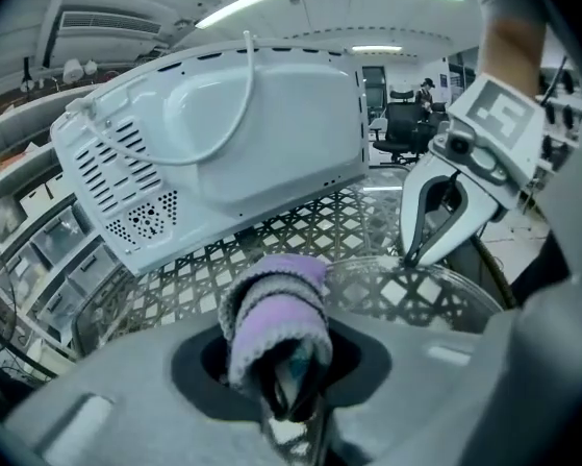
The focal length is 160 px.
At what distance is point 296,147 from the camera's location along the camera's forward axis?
6.83 inches

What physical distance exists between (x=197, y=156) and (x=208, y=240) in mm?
120

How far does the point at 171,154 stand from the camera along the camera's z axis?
0.417 ft

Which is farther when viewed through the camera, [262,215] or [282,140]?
[262,215]

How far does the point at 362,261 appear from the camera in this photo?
0.580 feet

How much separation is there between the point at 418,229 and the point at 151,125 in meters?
0.287

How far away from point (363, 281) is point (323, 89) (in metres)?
0.231

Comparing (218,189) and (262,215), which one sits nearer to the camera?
(218,189)

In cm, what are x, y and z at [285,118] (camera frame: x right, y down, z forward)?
(-0.4, -12.6, 15.0)

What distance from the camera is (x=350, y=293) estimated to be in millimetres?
152

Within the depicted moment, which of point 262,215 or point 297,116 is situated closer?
point 297,116

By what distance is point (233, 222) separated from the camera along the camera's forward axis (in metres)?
0.215

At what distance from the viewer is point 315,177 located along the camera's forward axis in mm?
242

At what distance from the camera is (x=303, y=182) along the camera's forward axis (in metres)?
0.236

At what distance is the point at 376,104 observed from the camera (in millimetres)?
2913

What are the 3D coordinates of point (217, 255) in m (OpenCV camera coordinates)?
(-0.120, 0.038, 0.239)

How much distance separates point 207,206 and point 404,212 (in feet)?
0.741

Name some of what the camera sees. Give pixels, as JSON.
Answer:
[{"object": "bunched purple knitted cloth", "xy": [275, 300]}]
